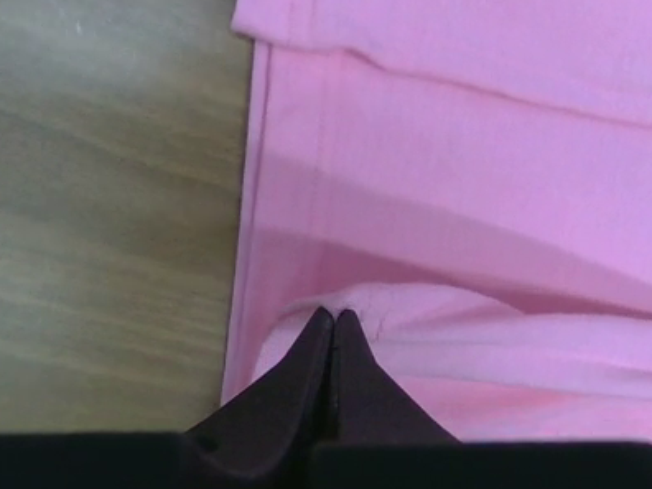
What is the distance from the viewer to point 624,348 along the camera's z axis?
23.6 cm

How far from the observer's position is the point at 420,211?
213mm

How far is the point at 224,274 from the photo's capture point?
0.671ft

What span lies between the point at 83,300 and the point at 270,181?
6.7cm

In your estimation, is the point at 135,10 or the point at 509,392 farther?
the point at 509,392

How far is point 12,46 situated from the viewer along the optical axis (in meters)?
0.179

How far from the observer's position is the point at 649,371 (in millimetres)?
242

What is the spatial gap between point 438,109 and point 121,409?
13.9cm

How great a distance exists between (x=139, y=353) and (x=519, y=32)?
159 millimetres

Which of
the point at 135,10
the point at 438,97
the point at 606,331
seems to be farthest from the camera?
the point at 606,331

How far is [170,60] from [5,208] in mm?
63

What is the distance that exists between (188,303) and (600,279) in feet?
0.485

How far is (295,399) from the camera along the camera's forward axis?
0.303ft

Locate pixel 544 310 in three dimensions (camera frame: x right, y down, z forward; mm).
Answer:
(80, 24, 232)

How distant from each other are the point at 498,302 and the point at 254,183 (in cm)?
9.6

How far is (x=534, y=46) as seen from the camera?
0.687 feet

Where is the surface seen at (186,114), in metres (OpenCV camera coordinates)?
(-0.041, -0.038, 0.192)

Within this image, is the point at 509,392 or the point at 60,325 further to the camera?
the point at 509,392

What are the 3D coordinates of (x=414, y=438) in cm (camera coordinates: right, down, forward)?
(1.1, 2.3, 7.7)

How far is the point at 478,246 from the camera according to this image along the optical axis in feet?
0.723

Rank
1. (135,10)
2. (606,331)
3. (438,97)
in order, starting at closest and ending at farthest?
(135,10) < (438,97) < (606,331)

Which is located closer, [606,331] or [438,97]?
[438,97]

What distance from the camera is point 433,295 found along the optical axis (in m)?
0.215
